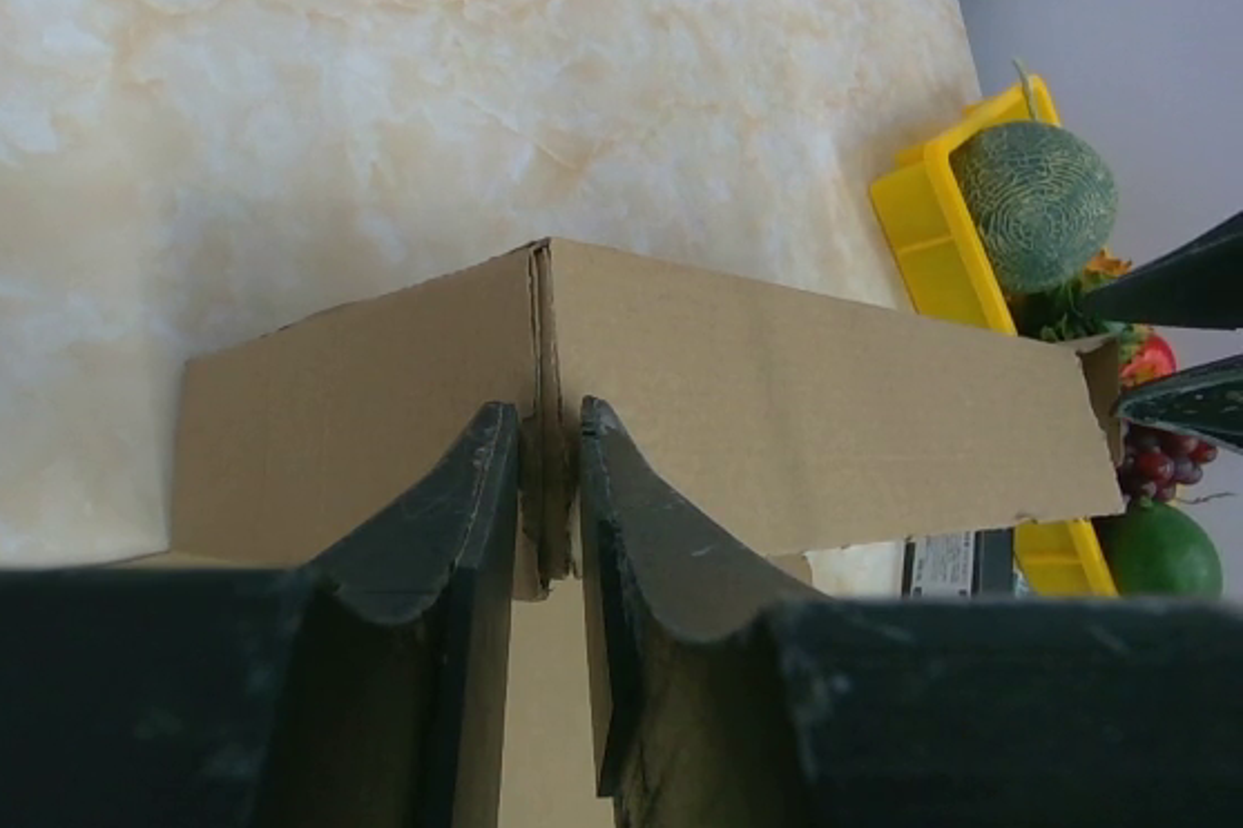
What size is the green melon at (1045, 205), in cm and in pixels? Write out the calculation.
Actual size ≈ 11.1 cm
Edge pixels: (1011, 123), (1074, 275)
Size in the image = √((1074 - 1011)² + (275 - 123)²) = 165 px
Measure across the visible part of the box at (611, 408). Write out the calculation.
Actual size ≈ 28.5 cm
Edge pixels: (176, 472), (1042, 345)
Size in the image = √((1042 - 176)² + (472 - 345)²) = 875 px
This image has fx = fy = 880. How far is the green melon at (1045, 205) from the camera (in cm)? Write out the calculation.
Depth = focal length × actual size / size in the image = 880 × 11.1 / 165 = 59.2 cm
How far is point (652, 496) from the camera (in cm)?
10.0
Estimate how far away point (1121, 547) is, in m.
0.59
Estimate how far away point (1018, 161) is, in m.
0.57
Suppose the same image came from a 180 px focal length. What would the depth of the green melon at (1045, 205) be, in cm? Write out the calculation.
Depth = focal length × actual size / size in the image = 180 × 11.1 / 165 = 12.1 cm
